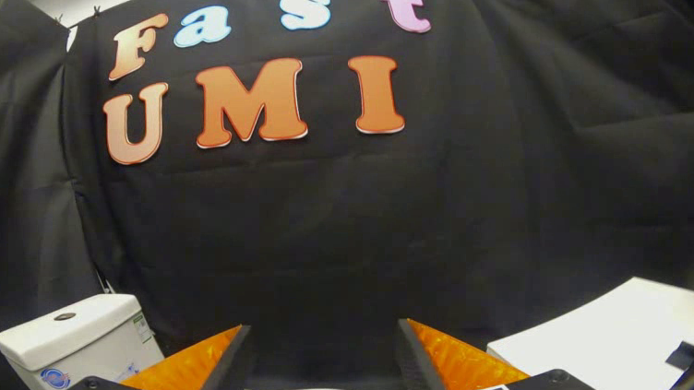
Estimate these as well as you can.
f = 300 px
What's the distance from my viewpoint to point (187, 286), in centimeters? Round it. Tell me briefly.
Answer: In camera coordinates, point (187, 286) has a depth of 116 centimeters.
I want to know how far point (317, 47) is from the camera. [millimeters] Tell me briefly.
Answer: In camera coordinates, point (317, 47) has a depth of 1142 millimeters.
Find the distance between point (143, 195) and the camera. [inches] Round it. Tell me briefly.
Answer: Seen from the camera, point (143, 195) lies at a depth of 44 inches.
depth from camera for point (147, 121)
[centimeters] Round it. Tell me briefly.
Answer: The camera is separated from point (147, 121) by 110 centimeters.
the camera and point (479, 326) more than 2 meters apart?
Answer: no
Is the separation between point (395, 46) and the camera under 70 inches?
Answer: yes
